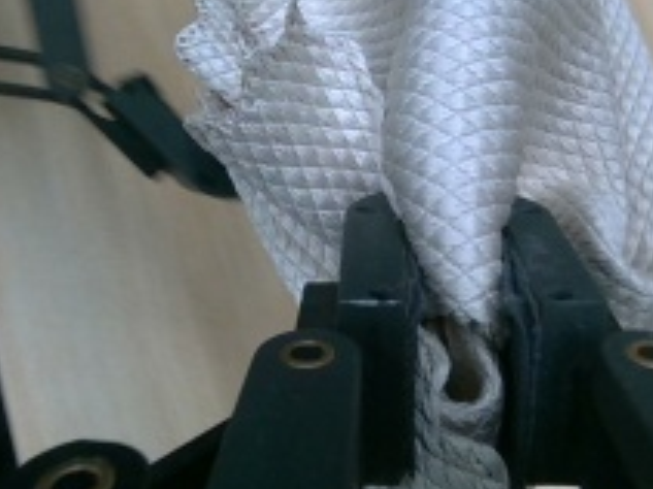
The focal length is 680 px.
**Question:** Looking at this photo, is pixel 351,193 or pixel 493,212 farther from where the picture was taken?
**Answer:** Pixel 351,193

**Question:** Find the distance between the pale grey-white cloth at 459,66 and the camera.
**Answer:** 9.3 cm

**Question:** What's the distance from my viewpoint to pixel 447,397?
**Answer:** 8.9 cm

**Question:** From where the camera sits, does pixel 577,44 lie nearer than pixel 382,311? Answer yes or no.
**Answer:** No

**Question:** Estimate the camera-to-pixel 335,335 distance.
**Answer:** 7.4 cm

